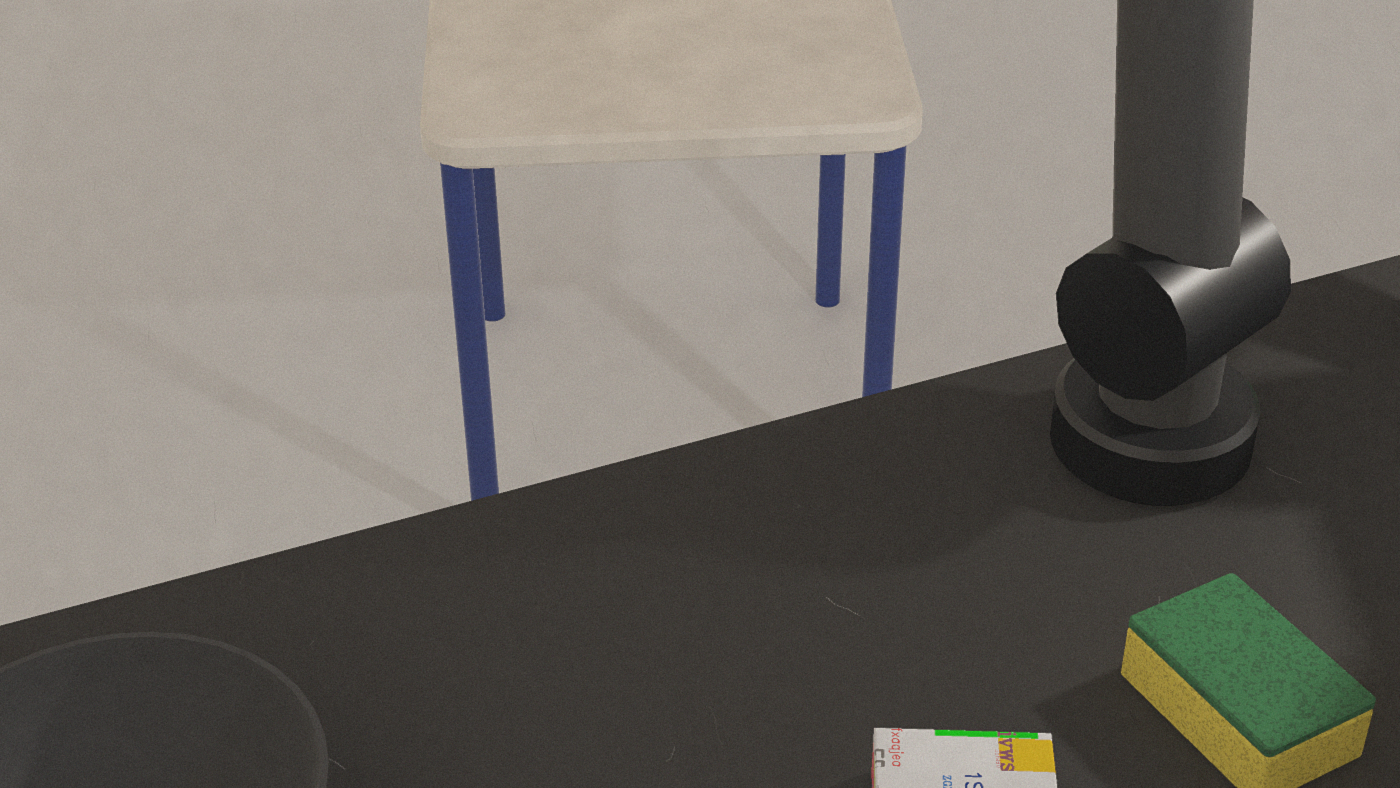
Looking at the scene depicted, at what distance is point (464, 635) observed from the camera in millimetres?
990

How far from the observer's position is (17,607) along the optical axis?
6.705 feet

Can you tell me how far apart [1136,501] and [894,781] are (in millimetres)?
246

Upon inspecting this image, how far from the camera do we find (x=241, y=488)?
2.183m

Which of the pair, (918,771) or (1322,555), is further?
(1322,555)

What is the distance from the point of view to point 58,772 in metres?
0.902

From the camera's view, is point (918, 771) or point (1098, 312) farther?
point (1098, 312)

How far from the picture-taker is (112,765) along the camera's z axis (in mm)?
908

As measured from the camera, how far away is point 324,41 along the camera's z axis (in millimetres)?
2946

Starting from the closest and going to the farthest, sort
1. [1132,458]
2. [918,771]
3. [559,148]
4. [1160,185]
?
[918,771]
[1160,185]
[1132,458]
[559,148]

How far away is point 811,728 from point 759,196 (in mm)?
1724

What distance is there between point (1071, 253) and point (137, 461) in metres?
1.086

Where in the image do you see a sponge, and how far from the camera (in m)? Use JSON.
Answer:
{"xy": [1246, 686], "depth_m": 0.910}

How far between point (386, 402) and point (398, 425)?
1.72 inches

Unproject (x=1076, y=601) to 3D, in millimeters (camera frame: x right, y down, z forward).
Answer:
(176, 97, 1006)

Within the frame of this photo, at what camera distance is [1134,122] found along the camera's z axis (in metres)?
0.972

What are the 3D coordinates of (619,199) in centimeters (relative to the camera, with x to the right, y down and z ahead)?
(-9.8, -23.7, 261.8)

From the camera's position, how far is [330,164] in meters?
2.687
